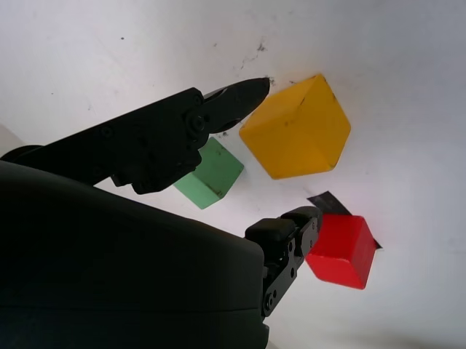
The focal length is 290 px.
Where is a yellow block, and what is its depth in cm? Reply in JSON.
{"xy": [296, 132], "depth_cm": 16.2}
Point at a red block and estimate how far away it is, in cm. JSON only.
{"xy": [340, 258], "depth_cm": 23.6}
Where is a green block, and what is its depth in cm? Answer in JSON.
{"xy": [204, 185], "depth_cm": 26.6}
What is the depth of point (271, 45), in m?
0.189
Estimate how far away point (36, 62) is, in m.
0.369
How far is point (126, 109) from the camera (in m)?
0.335
